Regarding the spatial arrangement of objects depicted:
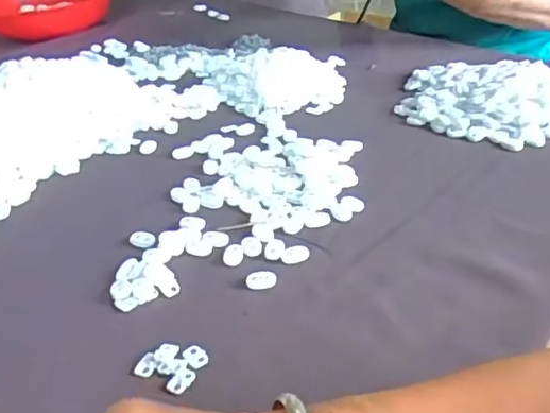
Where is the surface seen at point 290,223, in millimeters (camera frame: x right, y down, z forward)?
(14, 15, 549)

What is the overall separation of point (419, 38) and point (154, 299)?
701mm

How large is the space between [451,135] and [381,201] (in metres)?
0.153

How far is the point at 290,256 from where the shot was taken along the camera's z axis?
508 millimetres

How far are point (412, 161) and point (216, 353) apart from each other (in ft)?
1.022

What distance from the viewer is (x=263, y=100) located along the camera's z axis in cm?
75.2

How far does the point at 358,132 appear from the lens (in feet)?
2.277

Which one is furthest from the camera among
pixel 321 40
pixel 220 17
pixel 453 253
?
pixel 220 17

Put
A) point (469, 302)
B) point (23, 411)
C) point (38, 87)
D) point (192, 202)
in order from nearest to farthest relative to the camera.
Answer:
point (23, 411), point (469, 302), point (192, 202), point (38, 87)

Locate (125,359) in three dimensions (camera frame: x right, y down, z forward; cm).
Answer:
(-10.0, 10.2, 43.4)

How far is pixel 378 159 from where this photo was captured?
0.639 meters

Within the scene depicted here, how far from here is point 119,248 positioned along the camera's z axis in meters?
0.551

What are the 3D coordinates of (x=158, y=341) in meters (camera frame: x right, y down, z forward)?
(-0.080, 0.093, 0.443)

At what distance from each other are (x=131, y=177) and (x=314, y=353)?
0.307 m

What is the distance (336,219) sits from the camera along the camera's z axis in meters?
0.554

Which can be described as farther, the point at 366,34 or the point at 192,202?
the point at 366,34

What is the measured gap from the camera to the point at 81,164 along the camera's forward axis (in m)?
0.669

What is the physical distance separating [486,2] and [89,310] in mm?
674

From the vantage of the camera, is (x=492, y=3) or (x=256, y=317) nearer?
(x=256, y=317)

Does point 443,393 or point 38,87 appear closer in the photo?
point 443,393

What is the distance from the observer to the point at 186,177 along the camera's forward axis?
616 mm

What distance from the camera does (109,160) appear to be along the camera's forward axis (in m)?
0.678

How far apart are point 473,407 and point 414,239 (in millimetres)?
218
